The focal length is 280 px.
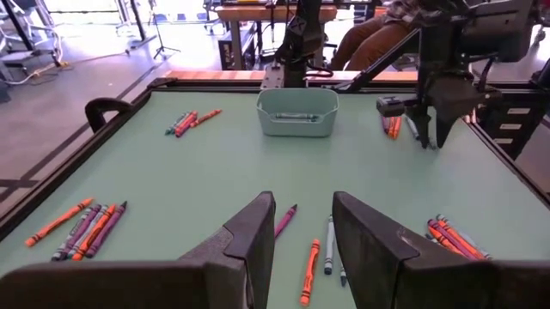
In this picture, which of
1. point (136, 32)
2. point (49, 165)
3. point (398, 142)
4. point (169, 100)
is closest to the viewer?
point (398, 142)

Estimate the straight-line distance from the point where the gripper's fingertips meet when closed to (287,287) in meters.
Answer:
0.236

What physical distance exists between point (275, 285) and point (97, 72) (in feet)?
11.393

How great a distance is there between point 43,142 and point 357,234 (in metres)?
2.420

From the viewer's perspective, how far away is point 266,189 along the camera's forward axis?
17.27 inches

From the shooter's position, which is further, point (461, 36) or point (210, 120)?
point (210, 120)

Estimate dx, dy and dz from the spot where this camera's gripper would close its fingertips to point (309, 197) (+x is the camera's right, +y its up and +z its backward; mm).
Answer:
(39, -42, -312)

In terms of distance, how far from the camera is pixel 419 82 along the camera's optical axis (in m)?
0.450

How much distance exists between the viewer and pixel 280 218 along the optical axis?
0.390 meters

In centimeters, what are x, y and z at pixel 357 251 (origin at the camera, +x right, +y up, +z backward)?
(2.3, -2.7, -8.1)

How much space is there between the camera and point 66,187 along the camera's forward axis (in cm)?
43.5

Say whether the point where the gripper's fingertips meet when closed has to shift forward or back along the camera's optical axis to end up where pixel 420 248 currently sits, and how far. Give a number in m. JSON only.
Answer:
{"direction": "back", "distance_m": 0.047}

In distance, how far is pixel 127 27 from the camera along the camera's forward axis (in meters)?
3.768

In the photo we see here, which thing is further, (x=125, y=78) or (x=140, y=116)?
(x=125, y=78)

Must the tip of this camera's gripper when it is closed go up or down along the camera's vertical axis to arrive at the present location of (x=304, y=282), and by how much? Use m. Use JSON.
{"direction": "down", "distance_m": 0.121}

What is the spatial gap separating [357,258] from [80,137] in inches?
91.98

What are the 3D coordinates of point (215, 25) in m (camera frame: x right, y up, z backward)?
(-0.844, 1.795, -3.755)

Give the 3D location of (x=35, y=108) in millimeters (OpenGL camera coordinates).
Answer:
(-2015, 409, -2293)

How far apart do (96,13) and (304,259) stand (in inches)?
180.79

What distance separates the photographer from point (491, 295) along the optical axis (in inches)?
1.44

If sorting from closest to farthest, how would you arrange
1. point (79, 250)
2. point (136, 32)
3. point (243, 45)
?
1. point (79, 250)
2. point (243, 45)
3. point (136, 32)

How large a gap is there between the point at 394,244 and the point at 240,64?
210.3 cm

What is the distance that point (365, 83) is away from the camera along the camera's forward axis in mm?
703

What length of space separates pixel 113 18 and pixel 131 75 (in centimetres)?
159.3

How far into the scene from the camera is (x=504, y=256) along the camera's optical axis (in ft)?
1.098

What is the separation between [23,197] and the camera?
390 millimetres

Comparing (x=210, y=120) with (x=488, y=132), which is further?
(x=488, y=132)
